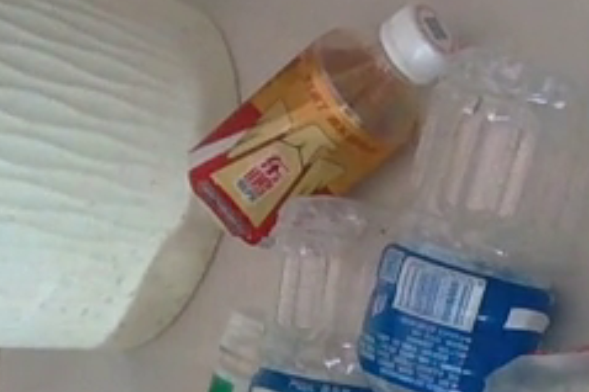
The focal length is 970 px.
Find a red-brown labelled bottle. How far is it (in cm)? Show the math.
Location: (304, 124)
Edge pixels: (284, 69), (374, 173)
Span in pixels = sqrt((374 - 284)**2 + (173 - 69)**2) = 138 px
True span ~ 5.8 cm
Depth = focal length * true span / span in pixels = 970 * 5.8 / 138 = 40.8 cm
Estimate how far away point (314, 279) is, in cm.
37.9
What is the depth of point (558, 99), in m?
0.321
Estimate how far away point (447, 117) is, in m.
0.332
